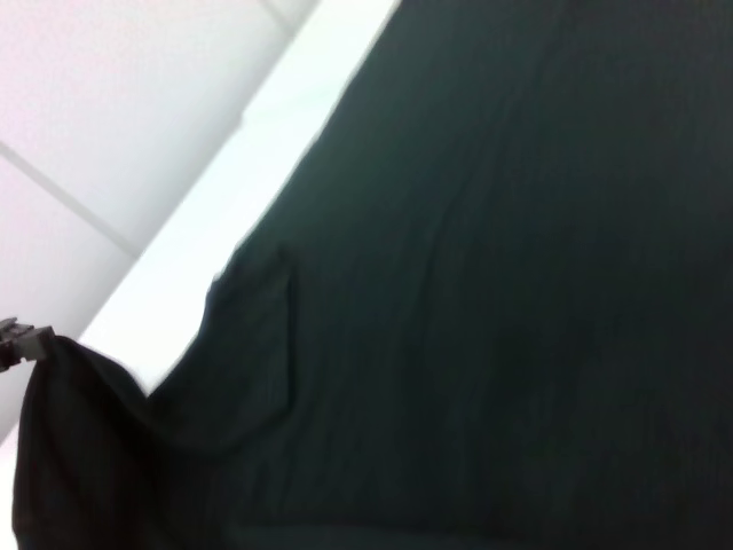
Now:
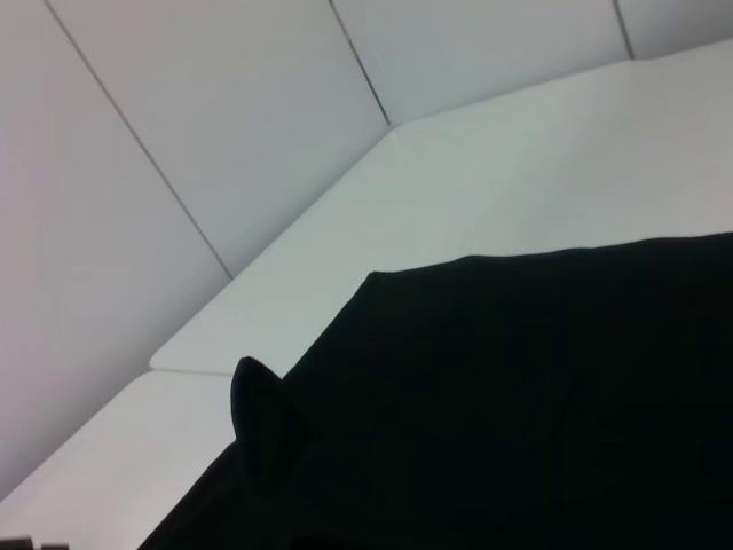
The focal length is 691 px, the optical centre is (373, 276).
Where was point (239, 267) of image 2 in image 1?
[296, 22]
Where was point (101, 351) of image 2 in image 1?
[198, 112]
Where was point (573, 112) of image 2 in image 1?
out of view
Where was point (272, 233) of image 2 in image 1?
out of view
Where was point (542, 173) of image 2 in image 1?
out of view
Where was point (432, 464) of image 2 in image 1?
[465, 71]
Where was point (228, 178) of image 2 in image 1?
out of view
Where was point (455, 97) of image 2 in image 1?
out of view
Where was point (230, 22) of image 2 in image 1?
out of view
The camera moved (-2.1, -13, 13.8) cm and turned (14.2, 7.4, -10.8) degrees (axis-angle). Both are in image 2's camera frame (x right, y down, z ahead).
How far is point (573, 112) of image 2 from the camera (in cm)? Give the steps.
Same point in image 1: out of view, so can't triangulate
Estimated depth ≈ 81.2 cm
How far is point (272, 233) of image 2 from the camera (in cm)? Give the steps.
Same point in image 1: out of view, so can't triangulate
Estimated depth ≈ 98.1 cm
